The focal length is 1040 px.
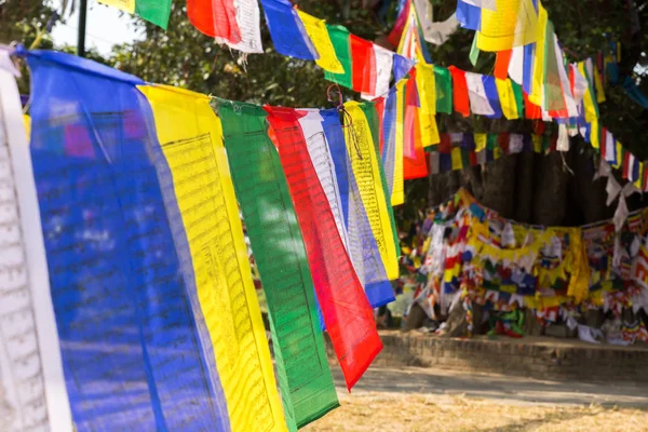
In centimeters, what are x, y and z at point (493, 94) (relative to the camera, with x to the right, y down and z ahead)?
(129, -93, 792)

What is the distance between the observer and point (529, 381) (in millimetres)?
11516

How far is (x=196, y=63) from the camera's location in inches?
489

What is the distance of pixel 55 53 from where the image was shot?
191 centimetres

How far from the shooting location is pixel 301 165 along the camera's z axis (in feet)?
11.6

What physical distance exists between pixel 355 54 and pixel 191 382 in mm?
3939

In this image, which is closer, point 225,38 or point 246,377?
point 246,377

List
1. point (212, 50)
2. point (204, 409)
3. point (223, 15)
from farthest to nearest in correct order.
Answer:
point (212, 50) → point (223, 15) → point (204, 409)

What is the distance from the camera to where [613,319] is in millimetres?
13633

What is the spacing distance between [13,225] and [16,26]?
9.76 metres

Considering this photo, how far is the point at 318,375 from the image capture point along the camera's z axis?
10.6ft

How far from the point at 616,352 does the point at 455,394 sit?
150 inches

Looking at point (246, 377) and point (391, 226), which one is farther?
point (391, 226)

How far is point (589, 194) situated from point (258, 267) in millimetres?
11636

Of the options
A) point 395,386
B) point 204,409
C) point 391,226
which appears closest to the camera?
point 204,409

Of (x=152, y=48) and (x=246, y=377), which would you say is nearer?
(x=246, y=377)

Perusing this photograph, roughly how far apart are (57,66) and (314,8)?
9244 millimetres

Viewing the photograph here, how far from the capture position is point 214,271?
8.18 ft

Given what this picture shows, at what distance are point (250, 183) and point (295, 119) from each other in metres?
0.68

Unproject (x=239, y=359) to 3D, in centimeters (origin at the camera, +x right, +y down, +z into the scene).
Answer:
(-21, 35, 256)

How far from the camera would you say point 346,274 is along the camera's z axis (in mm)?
3709

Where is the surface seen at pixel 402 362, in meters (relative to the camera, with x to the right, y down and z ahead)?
(1.02, 1.91, 13.58)

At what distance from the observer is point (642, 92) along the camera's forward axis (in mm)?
11828
